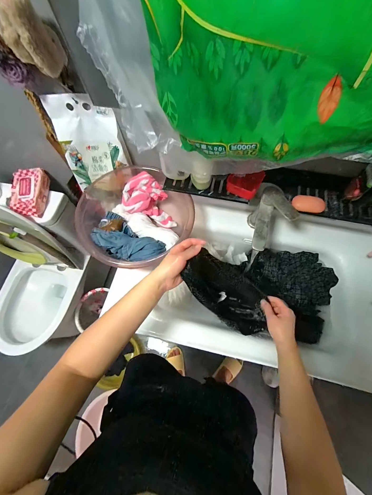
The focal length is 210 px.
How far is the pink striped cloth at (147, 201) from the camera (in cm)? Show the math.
Endpoints: (121, 201), (176, 224)
True size ≈ 19.9 cm
Size in pixels = √((176 - 121)² + (224 - 201)²) = 60 px
Depth = focal length · true size / size in pixels = 210 · 19.9 / 60 = 69.7 cm
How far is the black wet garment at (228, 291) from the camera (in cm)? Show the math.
Endpoints: (188, 260), (266, 329)
True size ≈ 25.3 cm
Size in pixels = √((266 - 188)² + (329 - 260)²) = 104 px
Depth = focal length · true size / size in pixels = 210 · 25.3 / 104 = 51.1 cm
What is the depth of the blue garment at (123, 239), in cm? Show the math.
Endpoints: (102, 219), (160, 255)
True size ≈ 20.7 cm
Size in pixels = √((160 - 102)² + (255 - 219)²) = 68 px
Depth = focal length · true size / size in pixels = 210 · 20.7 / 68 = 63.9 cm
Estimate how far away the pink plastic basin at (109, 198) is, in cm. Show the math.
Endpoints: (74, 217), (195, 217)
True size ≈ 38.9 cm
Size in pixels = 195 - 74 = 121 px
Depth = focal length · true size / size in pixels = 210 · 38.9 / 121 = 67.5 cm
